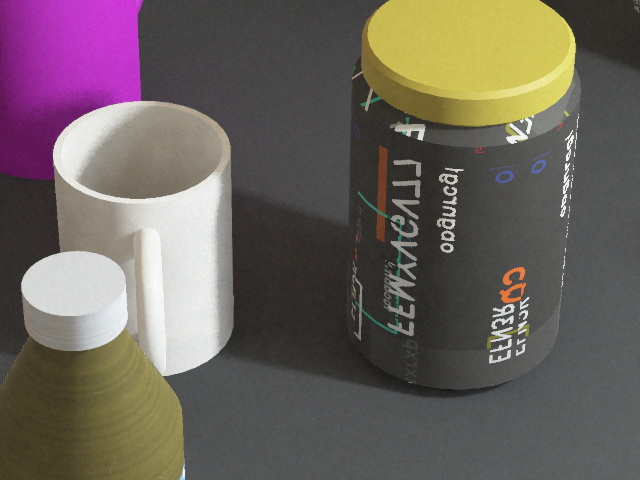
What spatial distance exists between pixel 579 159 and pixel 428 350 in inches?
7.00

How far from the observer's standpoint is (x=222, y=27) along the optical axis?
1.092 meters

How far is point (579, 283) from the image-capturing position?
93.9 centimetres

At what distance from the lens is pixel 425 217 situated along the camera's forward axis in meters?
0.829

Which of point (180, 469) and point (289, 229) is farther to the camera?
point (289, 229)

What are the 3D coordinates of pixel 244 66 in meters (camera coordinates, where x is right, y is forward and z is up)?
(-0.035, 1.065, 0.081)

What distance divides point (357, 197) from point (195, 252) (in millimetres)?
65

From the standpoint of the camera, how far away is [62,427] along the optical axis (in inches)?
26.03

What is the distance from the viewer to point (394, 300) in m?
0.860

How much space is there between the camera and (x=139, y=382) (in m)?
0.670

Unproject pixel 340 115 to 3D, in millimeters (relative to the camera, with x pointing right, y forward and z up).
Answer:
(9, 1034, 57)

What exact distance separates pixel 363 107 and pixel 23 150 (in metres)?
0.214

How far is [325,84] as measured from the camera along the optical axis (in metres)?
1.054

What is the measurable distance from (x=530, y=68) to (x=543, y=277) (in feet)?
0.297

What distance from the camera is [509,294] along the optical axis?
2.798 ft

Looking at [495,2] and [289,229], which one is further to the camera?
[289,229]

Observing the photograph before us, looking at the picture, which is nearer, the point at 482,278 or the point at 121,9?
the point at 482,278

